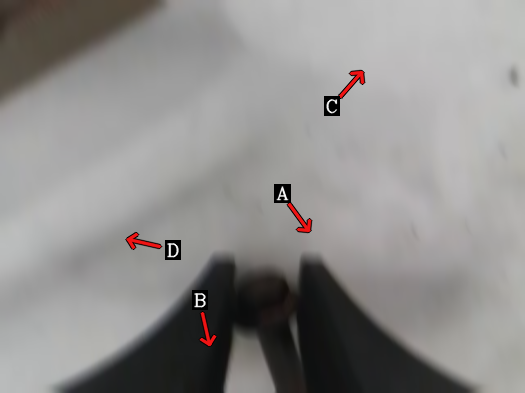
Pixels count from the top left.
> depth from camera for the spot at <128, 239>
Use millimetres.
Depth: 126mm.
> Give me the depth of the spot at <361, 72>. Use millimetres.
Approximately 133mm.
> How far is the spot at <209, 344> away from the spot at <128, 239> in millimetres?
Looks like 62mm.
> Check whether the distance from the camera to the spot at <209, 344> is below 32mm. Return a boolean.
False
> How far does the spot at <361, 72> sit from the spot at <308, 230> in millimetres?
~55mm
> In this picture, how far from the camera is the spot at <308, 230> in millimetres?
The camera is 134mm from the spot at <308, 230>.
